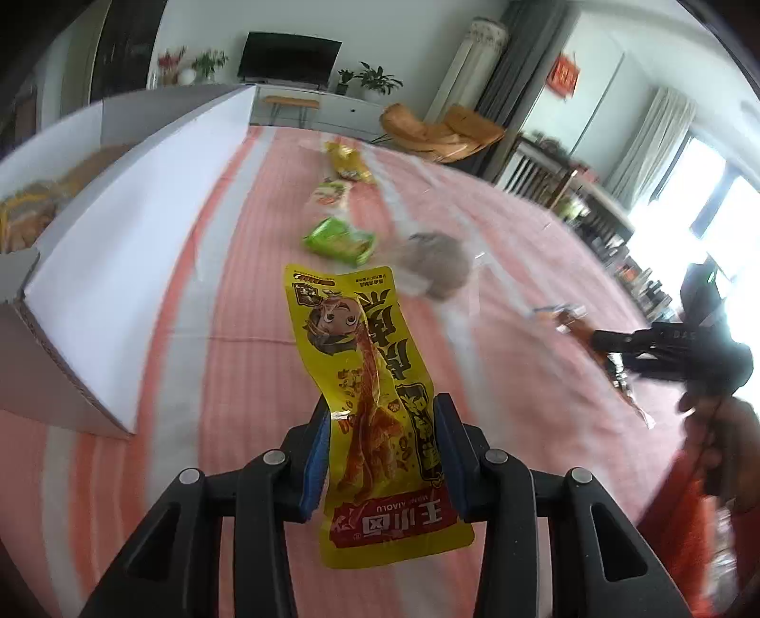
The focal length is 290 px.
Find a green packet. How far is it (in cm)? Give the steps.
Pixel: (340, 240)
Opposite edges: (312, 229), (370, 255)
Size in pixels = √((370 − 312)² + (255 − 229)²) = 64 px
True size ≈ 5.5 cm
Depth = focal length × true size / size in pixels = 290 × 5.5 / 64 = 24.9 cm
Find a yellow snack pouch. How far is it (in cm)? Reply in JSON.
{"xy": [375, 381], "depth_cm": 11.4}
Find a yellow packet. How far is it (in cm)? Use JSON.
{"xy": [349, 162], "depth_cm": 35.6}
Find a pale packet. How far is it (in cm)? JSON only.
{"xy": [330, 193], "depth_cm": 28.4}
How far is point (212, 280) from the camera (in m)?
0.178
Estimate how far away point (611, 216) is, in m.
1.974
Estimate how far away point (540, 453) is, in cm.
17.4
